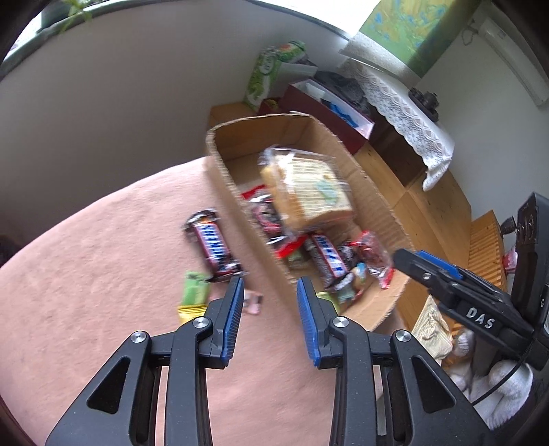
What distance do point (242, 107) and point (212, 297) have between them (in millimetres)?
759

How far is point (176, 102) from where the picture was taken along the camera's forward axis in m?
0.556

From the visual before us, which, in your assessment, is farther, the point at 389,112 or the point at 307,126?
the point at 389,112

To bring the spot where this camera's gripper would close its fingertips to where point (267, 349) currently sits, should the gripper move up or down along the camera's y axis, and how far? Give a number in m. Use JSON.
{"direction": "down", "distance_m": 0.088}

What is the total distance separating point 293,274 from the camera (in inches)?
8.95

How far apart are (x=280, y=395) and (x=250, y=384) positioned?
0.035 metres

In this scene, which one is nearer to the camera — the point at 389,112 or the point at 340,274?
the point at 340,274

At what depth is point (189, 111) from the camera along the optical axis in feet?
2.060

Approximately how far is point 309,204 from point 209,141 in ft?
0.392

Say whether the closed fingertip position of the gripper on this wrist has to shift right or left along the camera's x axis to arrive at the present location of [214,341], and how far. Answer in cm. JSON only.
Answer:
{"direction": "left", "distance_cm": 2.1}

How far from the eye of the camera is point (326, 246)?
0.231 m

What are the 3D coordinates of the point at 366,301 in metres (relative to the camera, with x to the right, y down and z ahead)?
(0.116, 0.089, 0.224)

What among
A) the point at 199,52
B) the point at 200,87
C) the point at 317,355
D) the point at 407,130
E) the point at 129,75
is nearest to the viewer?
the point at 317,355

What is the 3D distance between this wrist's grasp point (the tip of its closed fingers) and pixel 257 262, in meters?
0.096

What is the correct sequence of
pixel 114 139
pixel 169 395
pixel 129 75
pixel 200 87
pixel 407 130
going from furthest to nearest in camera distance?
pixel 407 130
pixel 200 87
pixel 114 139
pixel 129 75
pixel 169 395

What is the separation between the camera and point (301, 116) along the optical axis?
10.48 inches

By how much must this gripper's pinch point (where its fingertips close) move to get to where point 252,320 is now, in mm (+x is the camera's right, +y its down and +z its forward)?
(-18, 58, 67)

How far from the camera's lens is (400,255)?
0.147 m

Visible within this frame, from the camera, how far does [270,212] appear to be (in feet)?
0.712

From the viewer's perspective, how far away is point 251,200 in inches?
8.75

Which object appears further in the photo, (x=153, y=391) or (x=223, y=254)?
(x=223, y=254)

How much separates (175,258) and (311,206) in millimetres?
146

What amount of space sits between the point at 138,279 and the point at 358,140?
2.149ft

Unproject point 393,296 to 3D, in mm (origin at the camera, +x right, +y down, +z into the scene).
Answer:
(134, 75, 194)

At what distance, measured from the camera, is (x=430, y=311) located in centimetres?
61.0

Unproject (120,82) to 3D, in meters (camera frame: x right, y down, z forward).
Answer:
(-0.396, -0.386, 0.352)

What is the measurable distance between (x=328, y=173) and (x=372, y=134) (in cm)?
120.2
